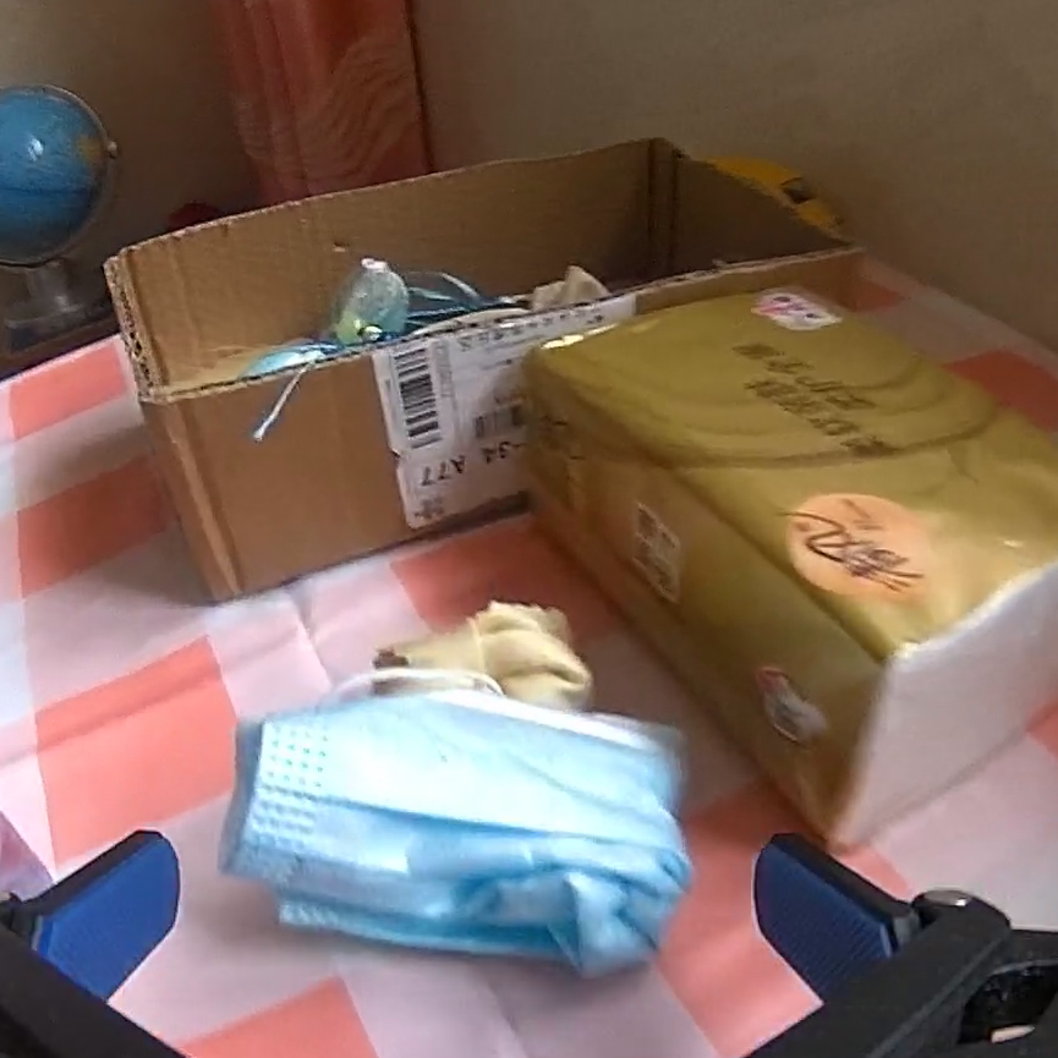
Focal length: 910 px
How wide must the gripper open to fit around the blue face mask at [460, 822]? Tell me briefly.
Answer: The blue face mask at [460, 822] is roughly 48 mm across.
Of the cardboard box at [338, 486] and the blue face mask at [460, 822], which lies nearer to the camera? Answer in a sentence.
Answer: The cardboard box at [338, 486] and the blue face mask at [460, 822] differ in depth, and the closer of them is the blue face mask.
